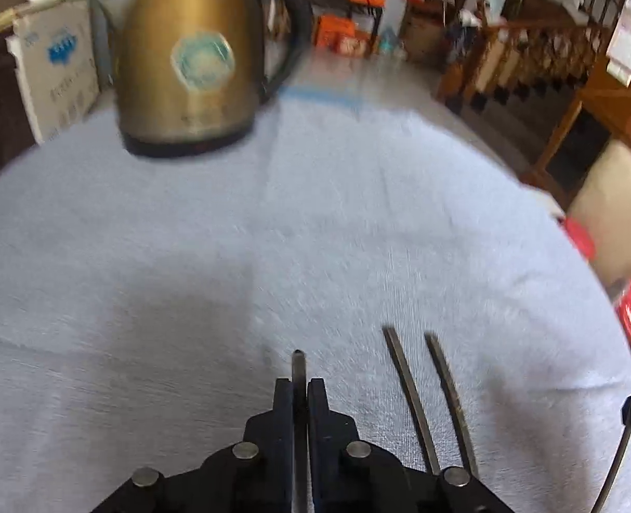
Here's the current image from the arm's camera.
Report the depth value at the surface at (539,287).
roughly 26.9 centimeters

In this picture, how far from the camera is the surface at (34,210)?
roughly 21.3 centimeters

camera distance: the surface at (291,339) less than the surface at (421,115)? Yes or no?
yes

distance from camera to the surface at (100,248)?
roughly 19.9 centimeters

